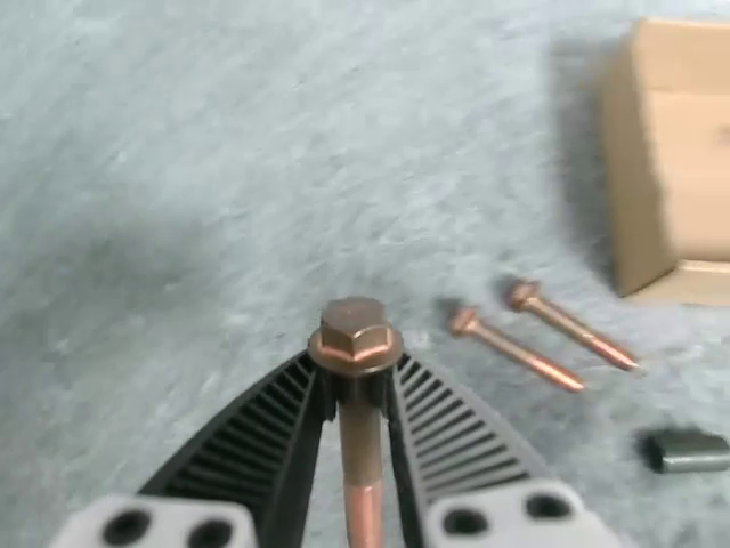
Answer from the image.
Q1. Of the two, point (601, 38) and point (127, 316), which one is farther back?
A1. point (601, 38)

Q2. How far off is point (97, 518) from point (509, 453)? Give it in millimetres. Digits only.
A2. 62

Q3. Roughly how far is point (720, 114) from point (427, 134) in the actual scene? Give it in millimetres. Digits only.
A3. 194

Q4. Could you check which is nearer to the camera, point (509, 453) or point (349, 142)?
A4. point (509, 453)

Q5. Estimate the distance that separates point (601, 38) and point (349, 142). Give it in millimetres. Digits only.
A5. 195

